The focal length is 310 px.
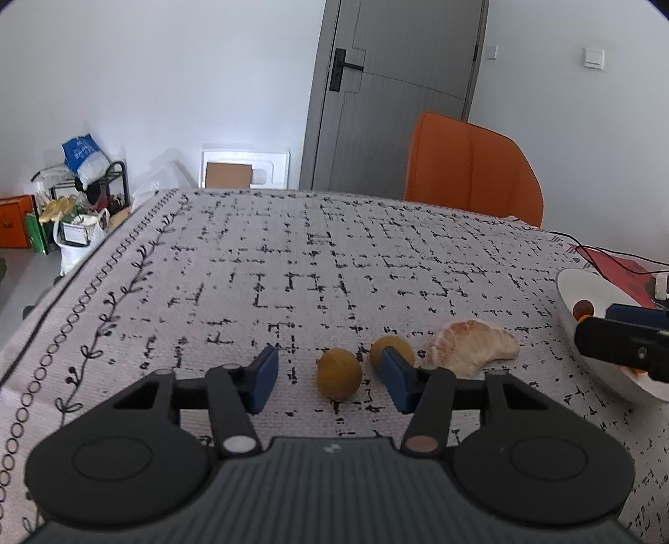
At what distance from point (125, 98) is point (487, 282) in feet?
5.84

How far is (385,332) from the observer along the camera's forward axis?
0.21 meters

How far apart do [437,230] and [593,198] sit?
34.11 inches

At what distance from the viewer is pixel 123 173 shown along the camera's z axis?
1334 millimetres

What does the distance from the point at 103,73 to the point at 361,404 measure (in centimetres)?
189.2

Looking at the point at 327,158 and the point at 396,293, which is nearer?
the point at 396,293

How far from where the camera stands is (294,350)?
0.18 metres

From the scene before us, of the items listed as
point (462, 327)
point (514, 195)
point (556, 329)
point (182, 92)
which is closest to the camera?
point (462, 327)

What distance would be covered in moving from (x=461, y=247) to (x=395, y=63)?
1407 millimetres

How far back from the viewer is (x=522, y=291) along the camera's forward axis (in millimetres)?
284

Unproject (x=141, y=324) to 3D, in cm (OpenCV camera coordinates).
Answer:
(-12.4, 2.9, 17.4)

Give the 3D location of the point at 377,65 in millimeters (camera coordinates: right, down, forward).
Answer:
(227, -1059, 1268)

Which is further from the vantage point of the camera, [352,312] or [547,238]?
[547,238]

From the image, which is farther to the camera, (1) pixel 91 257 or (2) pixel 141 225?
(2) pixel 141 225

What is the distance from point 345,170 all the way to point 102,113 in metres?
1.41

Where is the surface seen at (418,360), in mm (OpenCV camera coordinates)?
(56, 52, 192)

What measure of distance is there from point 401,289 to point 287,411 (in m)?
0.14

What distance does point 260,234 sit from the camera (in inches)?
11.66

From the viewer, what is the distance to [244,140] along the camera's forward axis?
1.42 meters

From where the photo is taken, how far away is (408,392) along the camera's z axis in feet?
0.32

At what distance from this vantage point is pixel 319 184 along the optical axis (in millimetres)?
1590

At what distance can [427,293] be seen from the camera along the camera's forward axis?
0.25 meters

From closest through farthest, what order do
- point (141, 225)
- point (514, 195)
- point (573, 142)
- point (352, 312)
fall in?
point (352, 312)
point (141, 225)
point (514, 195)
point (573, 142)
